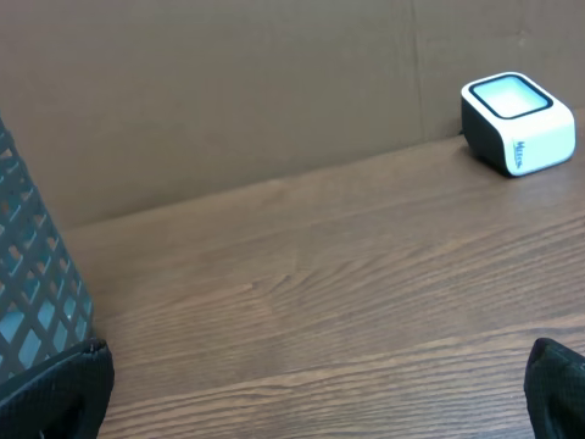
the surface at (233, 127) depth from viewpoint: 61.2 cm.
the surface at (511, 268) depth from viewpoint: 33.1 cm.
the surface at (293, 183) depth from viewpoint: 60.4 cm.
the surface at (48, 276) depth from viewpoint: 30.6 cm.
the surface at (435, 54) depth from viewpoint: 54.8 cm.
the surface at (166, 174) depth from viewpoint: 65.4 cm.
